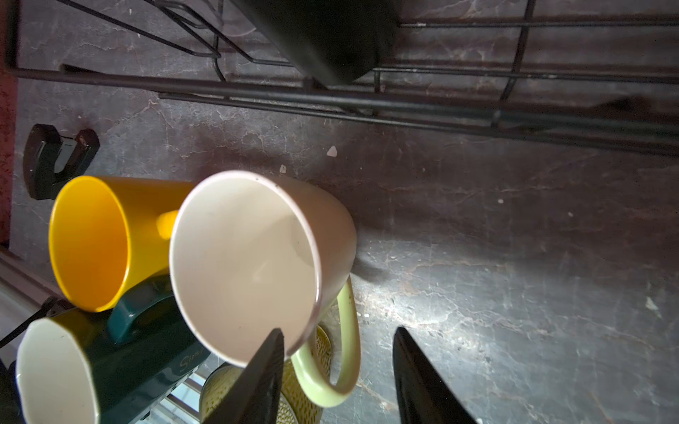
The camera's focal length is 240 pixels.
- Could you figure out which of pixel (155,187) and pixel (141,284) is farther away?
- Pixel (155,187)
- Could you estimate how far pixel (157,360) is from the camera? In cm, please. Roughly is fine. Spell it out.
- Sixteen centimetres
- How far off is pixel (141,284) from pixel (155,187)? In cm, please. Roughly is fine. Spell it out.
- Six centimetres
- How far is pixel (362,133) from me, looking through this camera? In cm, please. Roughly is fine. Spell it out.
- Nineteen centimetres
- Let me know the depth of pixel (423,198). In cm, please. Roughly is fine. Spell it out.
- Eighteen centimetres
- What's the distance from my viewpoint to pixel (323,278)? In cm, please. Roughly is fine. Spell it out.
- Nine centimetres
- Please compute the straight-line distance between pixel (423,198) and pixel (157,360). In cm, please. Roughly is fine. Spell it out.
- Twenty-one centimetres
